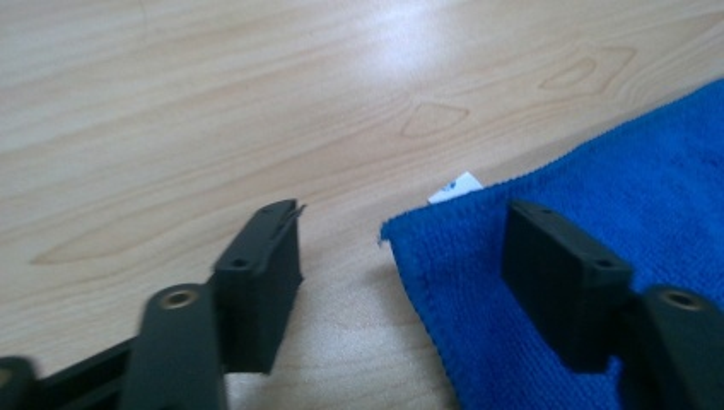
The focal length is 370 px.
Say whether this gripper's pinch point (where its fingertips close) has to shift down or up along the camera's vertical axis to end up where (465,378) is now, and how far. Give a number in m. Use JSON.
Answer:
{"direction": "down", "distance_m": 0.032}

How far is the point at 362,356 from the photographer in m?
0.10

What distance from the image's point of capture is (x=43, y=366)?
0.10m

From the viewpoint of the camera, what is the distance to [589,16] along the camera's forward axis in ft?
0.62

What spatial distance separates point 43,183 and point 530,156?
0.565 feet

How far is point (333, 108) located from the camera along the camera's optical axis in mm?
147

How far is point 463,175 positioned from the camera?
13.5cm

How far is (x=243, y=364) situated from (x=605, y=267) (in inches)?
2.65

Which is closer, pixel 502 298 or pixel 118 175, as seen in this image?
pixel 502 298

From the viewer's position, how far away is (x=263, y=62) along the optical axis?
157 mm

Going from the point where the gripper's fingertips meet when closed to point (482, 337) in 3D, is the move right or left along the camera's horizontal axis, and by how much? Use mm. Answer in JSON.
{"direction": "right", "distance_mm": 19}

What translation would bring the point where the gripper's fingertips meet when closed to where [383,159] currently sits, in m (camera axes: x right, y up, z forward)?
(-0.002, 0.024, 0.023)

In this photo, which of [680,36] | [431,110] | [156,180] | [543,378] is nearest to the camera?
[543,378]

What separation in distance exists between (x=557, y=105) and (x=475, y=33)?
53mm

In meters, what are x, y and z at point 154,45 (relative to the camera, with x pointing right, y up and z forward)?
(-0.090, 0.069, 0.159)

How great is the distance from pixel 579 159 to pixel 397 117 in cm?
6.7

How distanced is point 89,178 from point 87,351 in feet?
0.19

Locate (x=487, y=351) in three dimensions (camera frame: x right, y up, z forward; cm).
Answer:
(3.0, -3.5, 8.8)

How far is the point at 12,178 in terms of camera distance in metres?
0.12

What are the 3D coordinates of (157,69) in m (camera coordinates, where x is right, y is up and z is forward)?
(-0.084, 0.056, 0.152)

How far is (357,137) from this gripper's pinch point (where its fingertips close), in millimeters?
44

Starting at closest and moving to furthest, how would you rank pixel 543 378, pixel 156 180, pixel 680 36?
pixel 543 378 → pixel 156 180 → pixel 680 36

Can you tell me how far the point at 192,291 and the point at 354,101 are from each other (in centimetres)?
10.5

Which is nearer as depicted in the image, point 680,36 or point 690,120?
point 690,120

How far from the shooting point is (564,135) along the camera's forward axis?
0.484 ft

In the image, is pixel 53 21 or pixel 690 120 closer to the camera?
pixel 690 120

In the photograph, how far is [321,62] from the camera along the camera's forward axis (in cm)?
16.0
